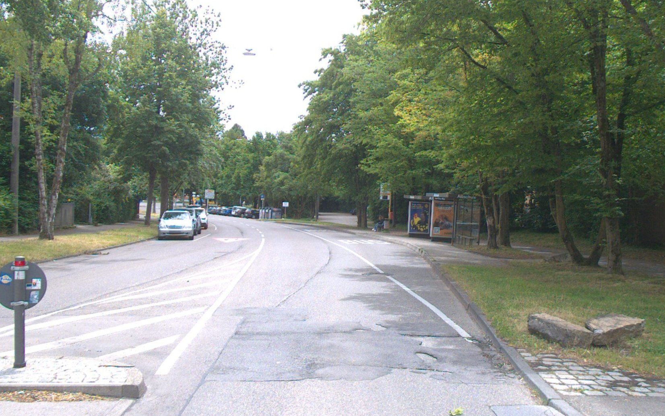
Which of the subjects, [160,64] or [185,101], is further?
[160,64]

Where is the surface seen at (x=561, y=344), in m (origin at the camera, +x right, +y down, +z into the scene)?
(2.54, 1.44, 7.09)

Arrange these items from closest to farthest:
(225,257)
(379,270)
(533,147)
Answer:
(379,270), (533,147), (225,257)

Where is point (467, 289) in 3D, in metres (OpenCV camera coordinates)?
(2.51, 1.43, 11.94)

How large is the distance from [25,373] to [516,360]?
464cm

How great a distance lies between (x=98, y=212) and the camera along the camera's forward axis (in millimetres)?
46120

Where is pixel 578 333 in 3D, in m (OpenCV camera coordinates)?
(2.69, 1.32, 7.01)

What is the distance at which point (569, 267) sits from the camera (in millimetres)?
19019

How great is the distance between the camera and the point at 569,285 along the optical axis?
13720mm

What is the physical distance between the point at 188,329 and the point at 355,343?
2293mm

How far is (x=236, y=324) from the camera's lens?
8724 millimetres

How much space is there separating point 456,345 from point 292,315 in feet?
9.00

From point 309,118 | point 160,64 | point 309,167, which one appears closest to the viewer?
point 160,64

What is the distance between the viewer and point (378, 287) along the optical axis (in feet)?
43.8

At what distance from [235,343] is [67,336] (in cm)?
208

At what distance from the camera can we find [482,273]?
15.5m

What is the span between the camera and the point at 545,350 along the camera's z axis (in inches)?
273

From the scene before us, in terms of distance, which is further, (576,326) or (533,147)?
(533,147)

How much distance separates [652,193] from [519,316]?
20836 mm

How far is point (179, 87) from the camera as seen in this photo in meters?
39.0

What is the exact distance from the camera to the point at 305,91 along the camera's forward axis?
55953 mm

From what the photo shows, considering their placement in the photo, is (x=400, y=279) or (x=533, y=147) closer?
(x=400, y=279)

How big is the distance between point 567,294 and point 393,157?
105ft
